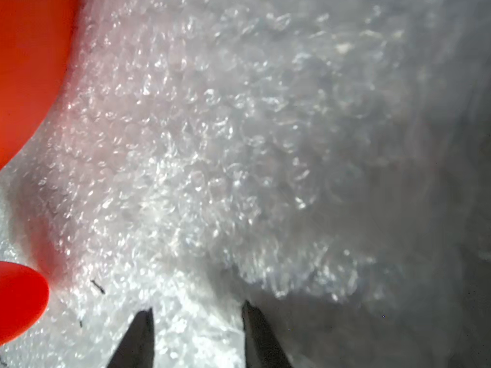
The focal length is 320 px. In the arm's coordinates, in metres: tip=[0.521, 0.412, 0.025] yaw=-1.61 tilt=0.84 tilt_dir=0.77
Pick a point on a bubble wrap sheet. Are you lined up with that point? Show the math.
Bubble wrap sheet: at (233, 165)
Going straight down, the gripper lands at: (223, 321)
Error right in the picture ≈ 0.005 m
Error up in the picture ≈ 0.046 m
Picture right, in the arm's axes = (cos(yaw), sin(yaw)) = (cos(-1.61), sin(-1.61)) = (-0.039, -0.999)
Picture up, in the arm's axes = (-sin(yaw), cos(yaw)) = (0.999, -0.039)
Move = error right × picture right + error up × picture up = 0.005 × (-0.039, -0.999) + 0.046 × (0.999, -0.039) = (0.046, -0.007) m
Goal = tip + move = (0.521, 0.412) + (0.046, -0.007) = (0.567, 0.405) m
Distance to move = √(0.046² + (-0.007)²) = 0.047 m
Lined up (within 0.02 m)? 0.047 ≥ 0.02, so no
